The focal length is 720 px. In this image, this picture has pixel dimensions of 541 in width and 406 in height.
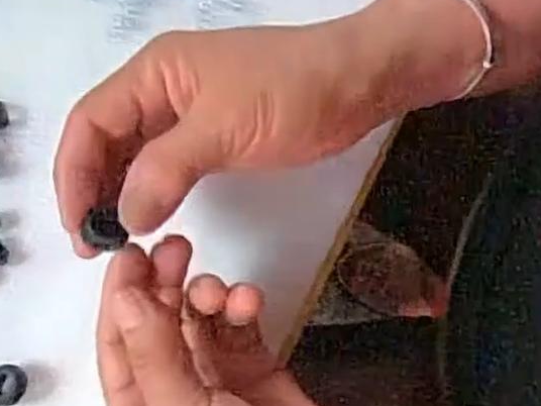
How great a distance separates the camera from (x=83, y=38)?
37.4cm

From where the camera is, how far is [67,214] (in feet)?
0.871

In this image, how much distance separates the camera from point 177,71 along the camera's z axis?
0.268 m

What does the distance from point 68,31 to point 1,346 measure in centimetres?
16.4

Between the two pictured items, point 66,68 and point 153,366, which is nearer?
point 153,366

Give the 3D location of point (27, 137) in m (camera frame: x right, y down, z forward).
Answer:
(-0.123, -0.033, 0.360)

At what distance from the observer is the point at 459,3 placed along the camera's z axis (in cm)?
29.3

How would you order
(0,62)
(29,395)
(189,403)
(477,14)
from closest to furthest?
1. (189,403)
2. (477,14)
3. (29,395)
4. (0,62)

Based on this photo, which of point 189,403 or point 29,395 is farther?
point 29,395

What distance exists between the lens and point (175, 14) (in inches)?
14.93

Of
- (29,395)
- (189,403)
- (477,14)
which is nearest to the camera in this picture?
(189,403)

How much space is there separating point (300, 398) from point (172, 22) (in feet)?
0.673

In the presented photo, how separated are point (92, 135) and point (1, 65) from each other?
13.3cm

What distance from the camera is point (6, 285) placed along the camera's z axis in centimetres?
33.9

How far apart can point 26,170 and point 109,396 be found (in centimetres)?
13.2

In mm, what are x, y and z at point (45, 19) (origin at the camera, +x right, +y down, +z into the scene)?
(-119, -97, 376)

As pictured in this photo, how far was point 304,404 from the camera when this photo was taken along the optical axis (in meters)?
0.288

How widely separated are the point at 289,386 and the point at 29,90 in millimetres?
201

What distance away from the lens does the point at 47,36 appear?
1.224 ft

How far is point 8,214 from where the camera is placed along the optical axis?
0.348 metres

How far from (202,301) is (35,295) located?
0.106 metres

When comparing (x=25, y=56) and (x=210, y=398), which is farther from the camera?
(x=25, y=56)

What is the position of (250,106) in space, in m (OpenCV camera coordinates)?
(-0.007, -0.035, 0.262)
